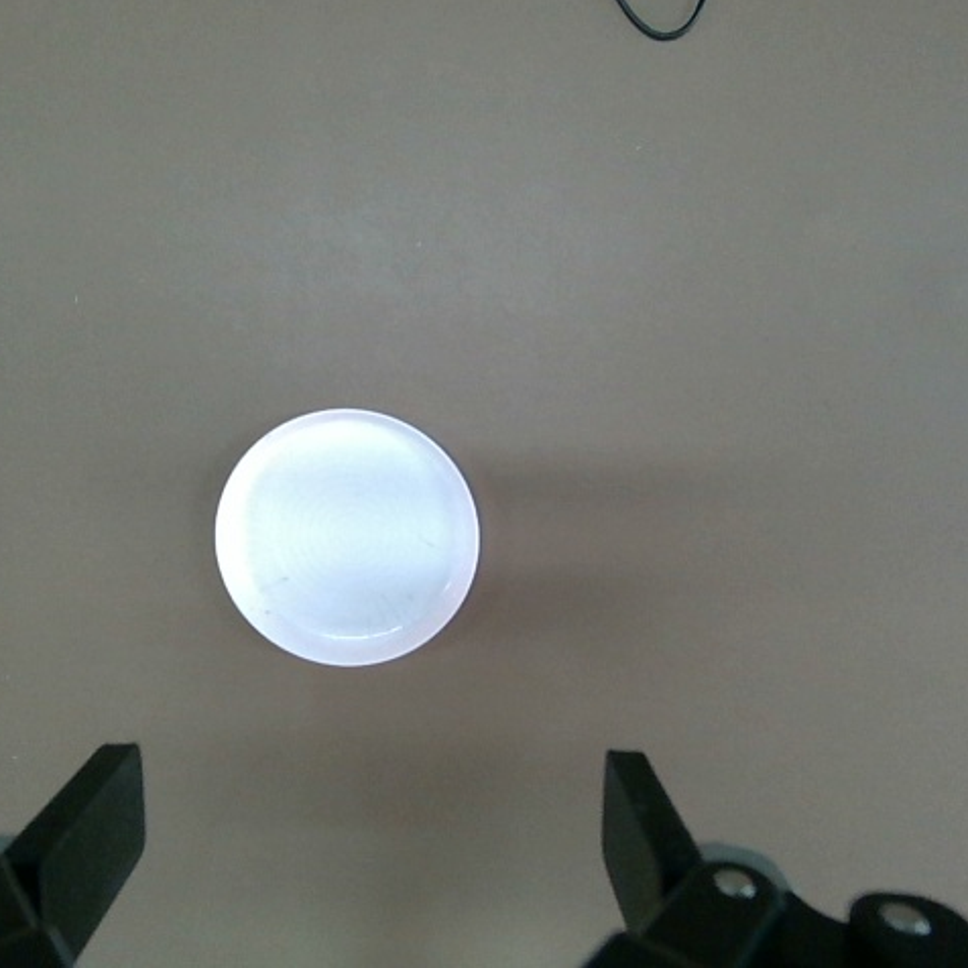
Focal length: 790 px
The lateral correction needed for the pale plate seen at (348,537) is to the left.
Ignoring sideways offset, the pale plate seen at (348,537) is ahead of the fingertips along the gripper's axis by 405 millimeters.
